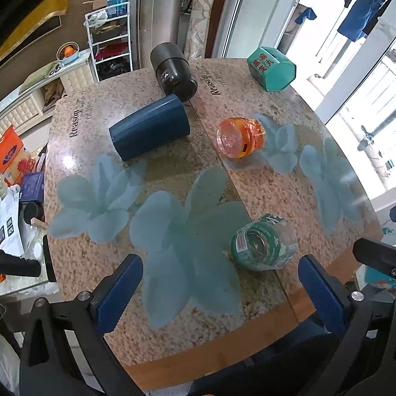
Measured side to side, is the orange translucent cup located at (239, 136) larger than 60 millimetres? Return a boolean.

True

For this photo, is the teal hexagonal box located at (270, 71) or the green printed label located at (264, 242) closer to the camera?

green printed label

